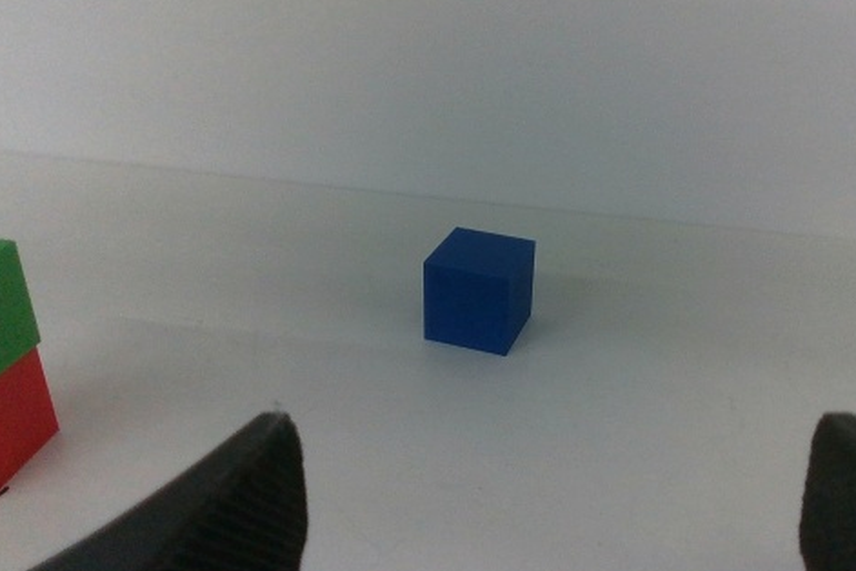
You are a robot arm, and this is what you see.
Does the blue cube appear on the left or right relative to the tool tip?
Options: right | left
left
